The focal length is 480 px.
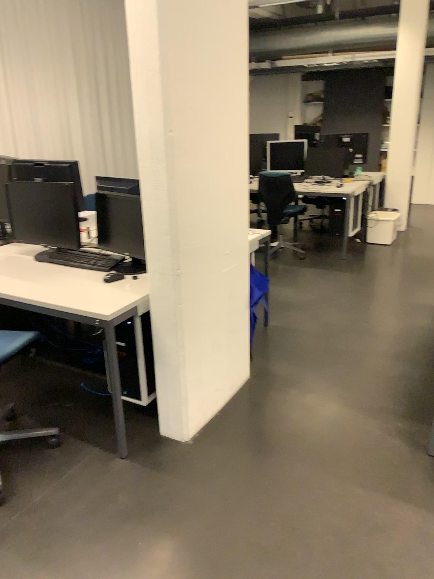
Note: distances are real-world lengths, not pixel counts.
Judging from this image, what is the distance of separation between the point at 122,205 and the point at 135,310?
0.67m

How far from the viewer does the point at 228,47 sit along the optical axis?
2.12 m

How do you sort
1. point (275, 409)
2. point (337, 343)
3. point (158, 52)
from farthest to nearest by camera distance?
point (337, 343) > point (275, 409) > point (158, 52)

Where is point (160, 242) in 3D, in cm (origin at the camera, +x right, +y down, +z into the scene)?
(-24, -18, 205)

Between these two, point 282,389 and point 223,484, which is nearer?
point 223,484

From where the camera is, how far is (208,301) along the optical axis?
7.60ft

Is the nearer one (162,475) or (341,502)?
(341,502)

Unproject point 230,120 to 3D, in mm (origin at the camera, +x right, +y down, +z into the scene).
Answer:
(68, -761, 2236)

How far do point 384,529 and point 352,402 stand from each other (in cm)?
85

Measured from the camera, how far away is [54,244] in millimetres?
2863

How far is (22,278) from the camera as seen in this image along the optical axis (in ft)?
8.29

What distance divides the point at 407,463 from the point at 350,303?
195cm

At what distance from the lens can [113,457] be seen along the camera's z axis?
2.23 meters

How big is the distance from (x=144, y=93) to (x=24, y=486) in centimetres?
171

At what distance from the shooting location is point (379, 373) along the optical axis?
290cm

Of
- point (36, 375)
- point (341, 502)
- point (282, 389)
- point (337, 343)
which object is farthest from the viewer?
point (337, 343)

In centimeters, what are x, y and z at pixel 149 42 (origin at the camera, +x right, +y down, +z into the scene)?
(-25, -89, 178)

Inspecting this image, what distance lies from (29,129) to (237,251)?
130 inches

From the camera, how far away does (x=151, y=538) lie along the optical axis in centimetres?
179

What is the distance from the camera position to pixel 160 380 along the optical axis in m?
2.32

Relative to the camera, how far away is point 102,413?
8.45 ft

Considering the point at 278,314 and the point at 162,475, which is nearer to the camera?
the point at 162,475

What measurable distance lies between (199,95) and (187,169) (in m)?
0.31
